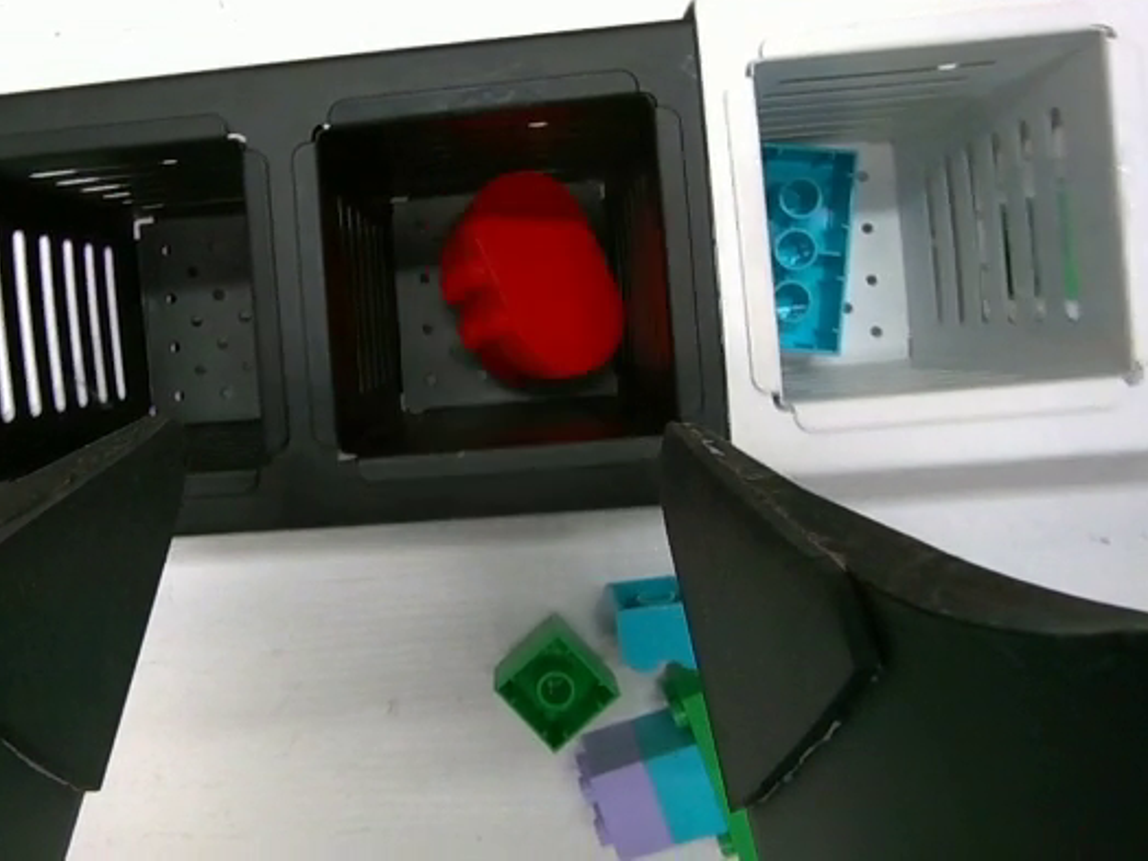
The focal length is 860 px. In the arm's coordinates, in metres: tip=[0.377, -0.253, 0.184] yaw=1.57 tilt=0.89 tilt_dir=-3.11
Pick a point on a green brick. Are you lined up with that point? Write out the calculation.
Green brick: at (555, 680)
Going straight down, the gripper lands at: (453, 395)
Offset right in the image: about 0.036 m
Offset up in the image: about -0.102 m
Image right, in the arm's axes = (cos(yaw), sin(yaw)) = (cos(1.57), sin(1.57)) = (0.001, 1.000)
Image up, in the arm's axes = (-sin(yaw), cos(yaw)) = (-1.000, 0.001)
Move = offset right * image right + offset up * image up = 0.036 * (0.001, 1.000) + (-0.102) * (-1.000, 0.001) = (0.102, 0.036) m
Target = tip + move = (0.377, -0.253) + (0.102, 0.036) = (0.479, -0.217) m
Length of the move = sqrt(0.102^2 + 0.036^2) = 0.108 m
Lined up (within 0.02 m)? 0.108 >= 0.02, so no
